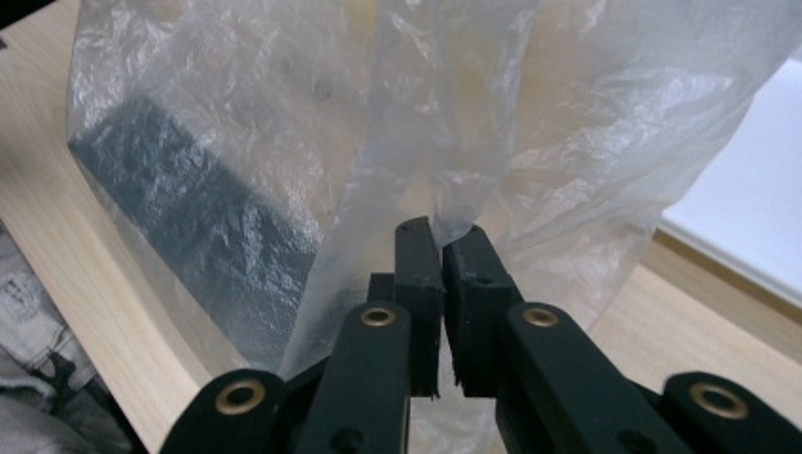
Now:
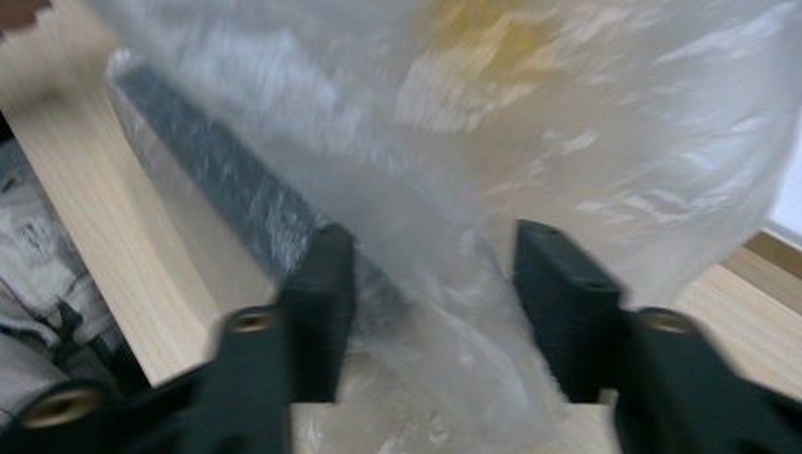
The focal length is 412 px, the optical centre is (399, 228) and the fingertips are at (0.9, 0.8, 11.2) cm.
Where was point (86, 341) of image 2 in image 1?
[81, 385]
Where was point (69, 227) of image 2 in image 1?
[48, 288]
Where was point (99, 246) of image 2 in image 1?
[79, 305]
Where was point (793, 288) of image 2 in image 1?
[741, 305]
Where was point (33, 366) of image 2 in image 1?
[30, 424]
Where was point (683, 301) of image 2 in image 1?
[616, 311]
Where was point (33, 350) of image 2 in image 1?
[29, 407]
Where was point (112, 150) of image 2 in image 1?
[81, 199]
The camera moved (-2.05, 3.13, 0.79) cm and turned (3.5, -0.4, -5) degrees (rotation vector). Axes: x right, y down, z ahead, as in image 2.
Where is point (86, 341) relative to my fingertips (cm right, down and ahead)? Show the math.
Match in image 1: (81, 385)
Lens distortion: small
With the camera's turn undone = (81, 385) rotated by (-3.5, 0.4, 5) degrees = (64, 384)
Disparity in y = 384 - 341 = 43 px
Pixels from centre = 384 - 228 = 156 px
Depth = (focal length · move down - pixels from centre · move ahead) / disparity = (412 · 3.13 - 156 · 0.79) / 43 = (1289.56 - 123.24) / 43 = 1166.32 / 43 = 27.1 cm
Right of the camera ≈ -20.8 cm
Down from the camera ≈ 7.6 cm
From the fingertips = (right, down, depth) - fingertips = (-20.8, 7.6, 27.1) - (0.9, 0.8, 11.2) = (-21.7, 6.8, 15.9) cm
Would closing now pinch that exact spot? no
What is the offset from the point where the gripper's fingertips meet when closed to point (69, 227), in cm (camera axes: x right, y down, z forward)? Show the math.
Match in image 1: (48, 288)
Lens distortion: small
With the camera's turn undone = (48, 288) rotated by (-3.5, 0.4, 5) degrees = (45, 283)
Disparity in y = 283 - 227 = 56 px
Pixels from centre = 283 - 228 = 55 px
Depth = (focal length · move down - pixels from centre · move ahead) / disparity = (412 · 3.13 - 55 · 0.79) / 56 = (1289.56 - 43.45) / 56 = 1246.11 / 56 = 22.3 cm
Right of the camera ≈ -18.1 cm
Down from the camera ≈ 0.0 cm
From the fingertips = (right, down, depth) - fingertips = (-18.1, 0.0, 22.3) - (0.9, 0.8, 11.2) = (-19.0, -0.8, 11.1) cm
Would closing now pinch that exact spot? no
